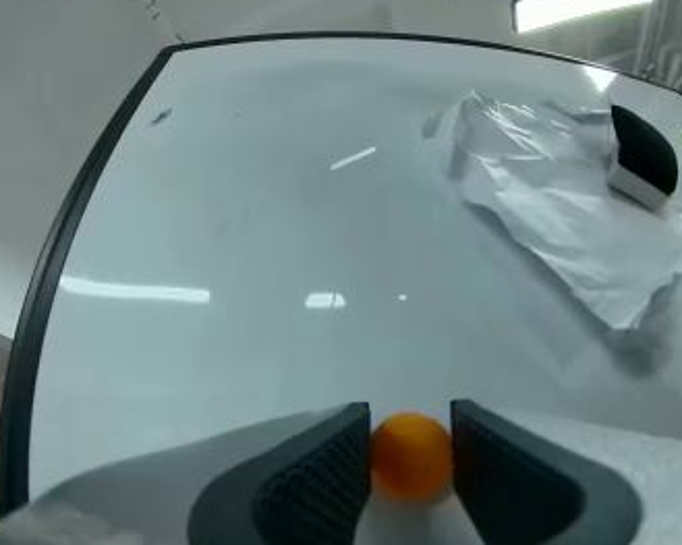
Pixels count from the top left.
Question: What's the depth of the surface at (361, 266) in this frame (millimetres)? Return JSON.
Answer: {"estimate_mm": 151}

Question: I want to know how far the little orange magnet at (413, 456) is from the camera. Report lengths in millimetres. Return JSON.
Answer: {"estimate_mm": 102}

Question: Checking: how far is the surface at (616, 177) from my camera right now (millimetres)? Return JSON.
Answer: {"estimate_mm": 182}

Question: Find the distance between the surface at (392, 5) and the camera. Report lengths in millimetres. Return JSON.
Answer: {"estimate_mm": 1745}

Question: Looking at this photo, what's the depth of the surface at (336, 363) (millimetres)? Return JSON.
Answer: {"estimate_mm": 126}

